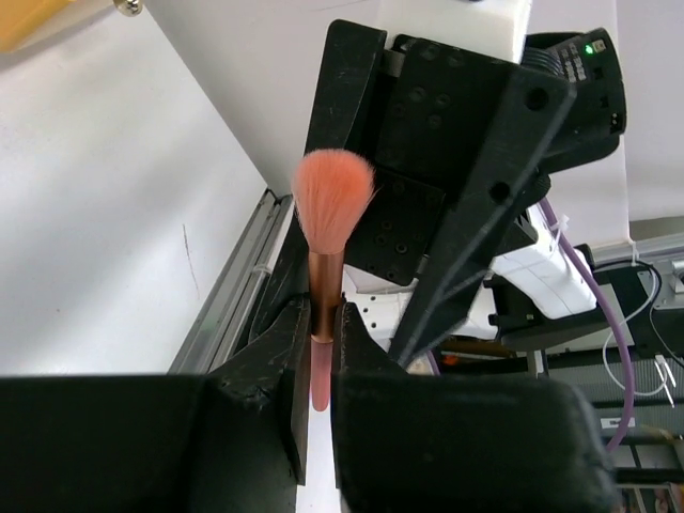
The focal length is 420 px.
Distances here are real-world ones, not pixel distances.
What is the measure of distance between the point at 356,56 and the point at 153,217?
0.43 meters

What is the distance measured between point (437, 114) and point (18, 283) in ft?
1.25

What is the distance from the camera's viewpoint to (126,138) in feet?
1.63

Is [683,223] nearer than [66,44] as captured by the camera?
No

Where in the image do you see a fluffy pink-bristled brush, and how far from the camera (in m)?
[333, 198], 0.109 m

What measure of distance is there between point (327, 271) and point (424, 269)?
0.116 feet

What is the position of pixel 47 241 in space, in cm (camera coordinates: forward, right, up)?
(39.0, -27.7, 1.8)

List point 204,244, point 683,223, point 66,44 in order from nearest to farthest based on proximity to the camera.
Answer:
point 66,44, point 204,244, point 683,223

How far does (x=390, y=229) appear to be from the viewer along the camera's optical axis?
7.43 inches

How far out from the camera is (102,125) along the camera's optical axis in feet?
1.54

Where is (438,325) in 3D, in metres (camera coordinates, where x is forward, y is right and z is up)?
(0.165, 0.038, -0.026)

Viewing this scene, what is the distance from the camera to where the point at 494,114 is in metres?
0.15

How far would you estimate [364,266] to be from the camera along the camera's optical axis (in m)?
0.20

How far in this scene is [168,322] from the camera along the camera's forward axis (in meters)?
0.49

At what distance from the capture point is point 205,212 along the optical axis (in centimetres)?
59.3

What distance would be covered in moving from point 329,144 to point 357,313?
66 millimetres

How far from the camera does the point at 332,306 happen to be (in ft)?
0.44

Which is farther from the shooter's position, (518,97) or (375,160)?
(375,160)
